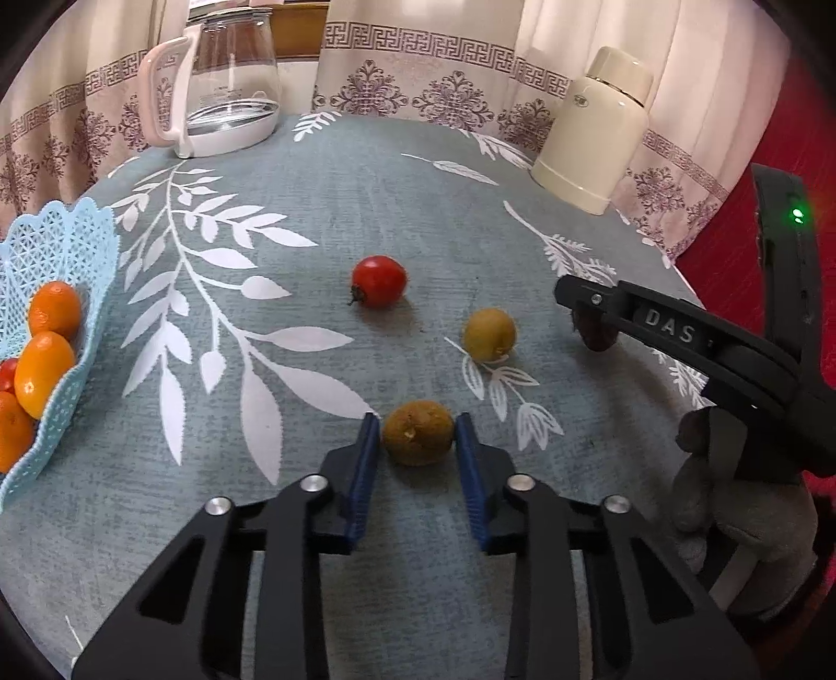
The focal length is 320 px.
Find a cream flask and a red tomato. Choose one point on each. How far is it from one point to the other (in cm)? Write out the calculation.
Cream flask: at (596, 131), depth ≈ 29.1 cm
Red tomato: at (379, 281), depth ≈ 15.9 cm
Difference across the image ≈ 34.0 cm
Depth difference = 29.1 − 15.9 = 13.2 cm
Total distance = √(difference across the image² + depth difference²) = √(34.0² + 13.2²) = 36.5 cm
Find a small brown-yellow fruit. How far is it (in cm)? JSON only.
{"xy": [418, 442], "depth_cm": 11.2}
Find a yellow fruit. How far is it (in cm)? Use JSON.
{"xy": [490, 335], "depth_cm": 15.3}
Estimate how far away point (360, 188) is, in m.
0.251
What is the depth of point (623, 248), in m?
0.318
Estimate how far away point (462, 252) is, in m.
0.222
